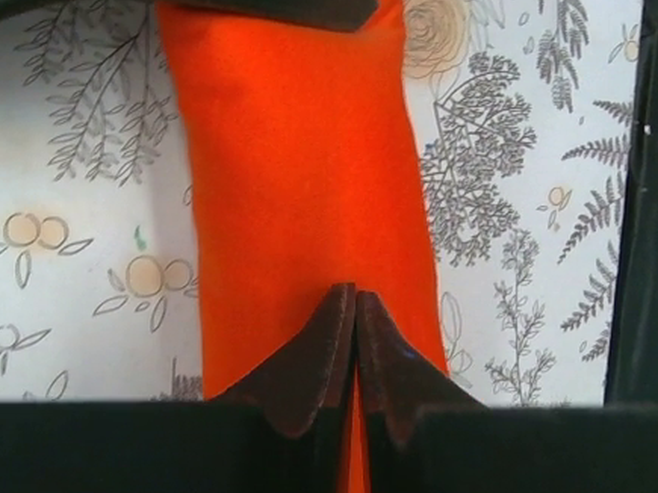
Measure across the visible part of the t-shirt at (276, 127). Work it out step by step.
Actual size ≈ 6.3 cm
Opposite edges: (189, 137), (406, 114)
Apparent size = √((406 − 189)² + (137 − 114)²) = 218 px
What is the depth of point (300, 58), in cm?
15.3
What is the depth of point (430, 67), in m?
0.216
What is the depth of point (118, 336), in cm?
18.2
